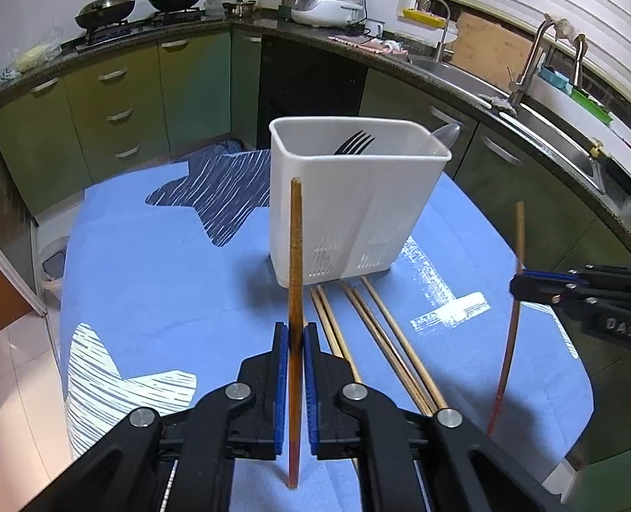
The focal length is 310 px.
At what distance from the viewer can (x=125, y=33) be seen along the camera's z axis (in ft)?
3.14

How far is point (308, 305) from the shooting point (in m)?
0.30

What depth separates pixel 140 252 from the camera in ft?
1.02

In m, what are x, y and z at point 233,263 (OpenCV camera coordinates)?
(-0.089, 0.008, 0.321)

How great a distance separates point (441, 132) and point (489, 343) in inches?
9.23

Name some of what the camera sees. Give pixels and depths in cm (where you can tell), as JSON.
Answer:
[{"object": "spoon", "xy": [444, 134], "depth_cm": 23.7}, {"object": "table", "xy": [178, 281], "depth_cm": 29.7}, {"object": "white utensil holder", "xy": [356, 201], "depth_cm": 23.4}, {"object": "brown chopstick", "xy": [295, 281]}, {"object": "sink", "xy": [552, 130]}, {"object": "fork", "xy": [354, 142], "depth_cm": 25.6}]

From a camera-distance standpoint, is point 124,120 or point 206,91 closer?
point 124,120

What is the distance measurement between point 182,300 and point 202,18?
1.70 m

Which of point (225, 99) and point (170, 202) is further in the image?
point (225, 99)

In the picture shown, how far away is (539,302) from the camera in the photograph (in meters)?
0.17

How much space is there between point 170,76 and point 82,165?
635 mm

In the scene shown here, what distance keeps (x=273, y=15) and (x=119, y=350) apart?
6.412ft

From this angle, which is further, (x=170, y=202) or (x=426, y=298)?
(x=170, y=202)

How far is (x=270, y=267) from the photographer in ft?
1.07

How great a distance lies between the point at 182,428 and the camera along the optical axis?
62mm

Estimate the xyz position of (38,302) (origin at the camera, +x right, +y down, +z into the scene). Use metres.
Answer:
(-1.096, 0.186, 0.830)

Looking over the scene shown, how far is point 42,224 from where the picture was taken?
1.15 meters

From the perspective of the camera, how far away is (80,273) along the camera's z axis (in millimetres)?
279
